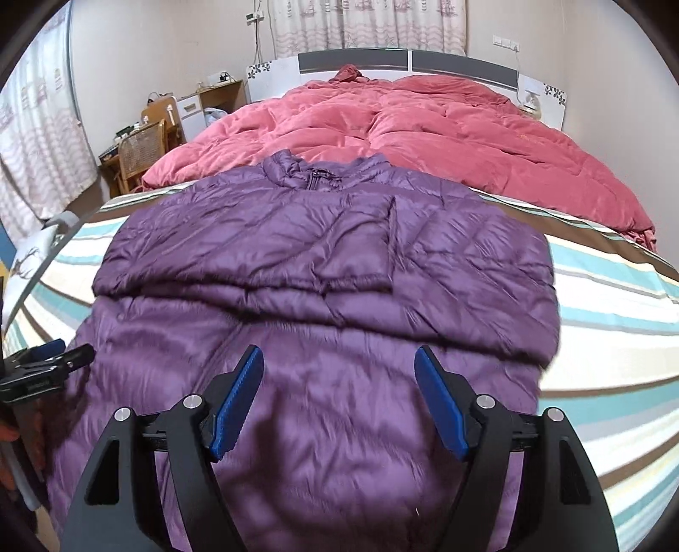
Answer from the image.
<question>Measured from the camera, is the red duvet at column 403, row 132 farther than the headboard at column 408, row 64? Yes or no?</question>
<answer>No</answer>
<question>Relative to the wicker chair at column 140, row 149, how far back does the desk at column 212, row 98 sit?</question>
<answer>Approximately 29.9 inches</answer>
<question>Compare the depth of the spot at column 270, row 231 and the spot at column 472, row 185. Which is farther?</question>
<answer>The spot at column 472, row 185</answer>
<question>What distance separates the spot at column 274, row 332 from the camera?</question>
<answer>Approximately 6.6 inches</answer>
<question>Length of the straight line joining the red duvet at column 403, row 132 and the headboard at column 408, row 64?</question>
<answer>Approximately 67.0 inches</answer>
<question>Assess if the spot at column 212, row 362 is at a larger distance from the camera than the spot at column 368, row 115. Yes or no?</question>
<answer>No</answer>
